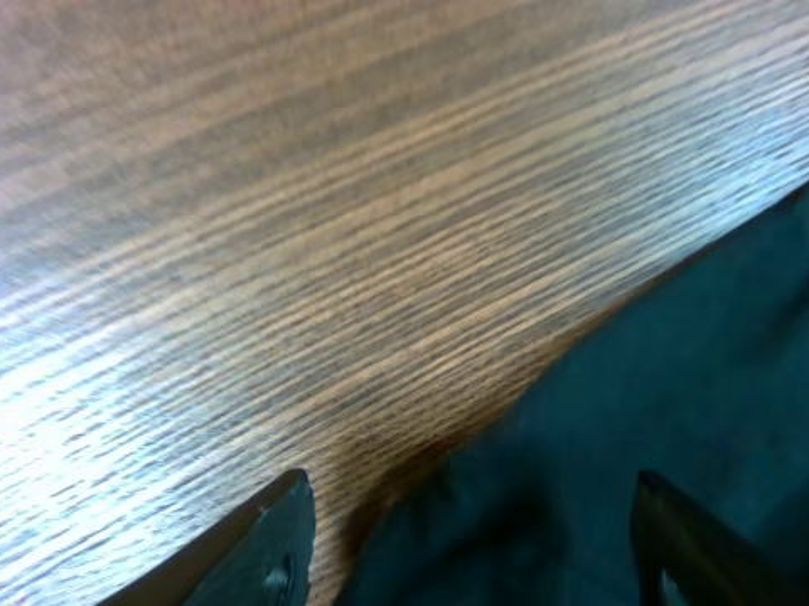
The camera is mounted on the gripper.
- L/R offset to the dark fabric at 798,381 from the tips? (Unit: centimetres) Use a full sentence.
- Centering the tool tip on the dark fabric at 798,381 calls for a sideways translation of 7.7cm right.
- How far must the jaws travel forward to reach the level of the dark fabric at 798,381? (Unit: centimetres) Use a full sentence.
- The axial distance from the jaws to the dark fabric at 798,381 is 3.7cm.
